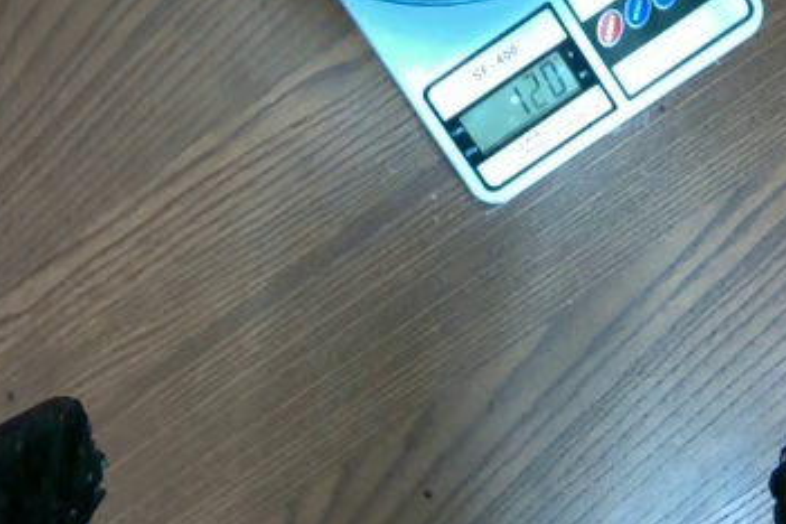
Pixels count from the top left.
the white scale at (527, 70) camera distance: 32 centimeters.
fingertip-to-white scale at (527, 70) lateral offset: 3 centimeters to the right.
